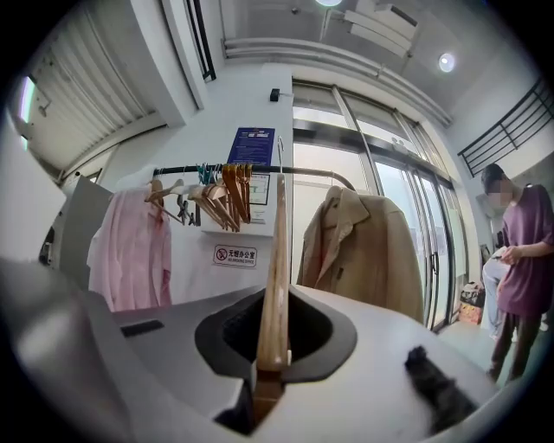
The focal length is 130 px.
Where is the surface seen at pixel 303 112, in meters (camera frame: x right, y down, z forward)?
(0.420, -1.769, 1.782)

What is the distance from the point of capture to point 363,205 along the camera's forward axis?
11.41 inches

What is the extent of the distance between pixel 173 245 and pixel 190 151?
0.764 m

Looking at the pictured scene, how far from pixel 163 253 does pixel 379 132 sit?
3.091 m

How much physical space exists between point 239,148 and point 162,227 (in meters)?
0.724

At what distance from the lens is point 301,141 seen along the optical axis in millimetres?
1390

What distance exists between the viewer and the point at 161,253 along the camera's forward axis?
509 mm

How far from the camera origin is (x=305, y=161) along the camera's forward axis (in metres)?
1.312

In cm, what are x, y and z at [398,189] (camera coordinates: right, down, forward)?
(150.4, -38.8, 126.6)

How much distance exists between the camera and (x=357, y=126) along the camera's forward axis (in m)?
1.444

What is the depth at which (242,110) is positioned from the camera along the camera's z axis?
1.045 metres

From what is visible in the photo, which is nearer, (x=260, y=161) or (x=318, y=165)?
(x=260, y=161)

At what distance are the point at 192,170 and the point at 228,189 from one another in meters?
0.337

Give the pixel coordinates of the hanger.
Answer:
(276, 276)

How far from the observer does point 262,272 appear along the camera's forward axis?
0.683m

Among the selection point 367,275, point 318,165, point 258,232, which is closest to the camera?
point 367,275

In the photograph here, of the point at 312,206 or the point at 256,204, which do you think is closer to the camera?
the point at 256,204

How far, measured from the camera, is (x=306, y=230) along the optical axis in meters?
0.516
